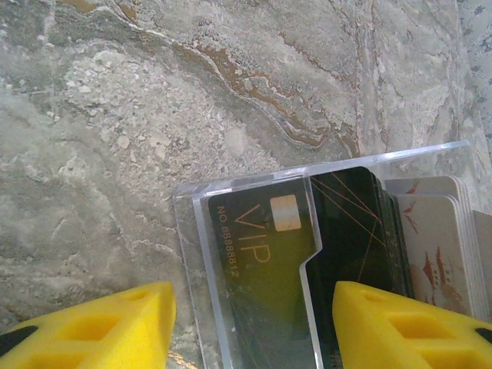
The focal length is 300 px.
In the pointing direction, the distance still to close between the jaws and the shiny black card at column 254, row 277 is 0.6 centimeters.
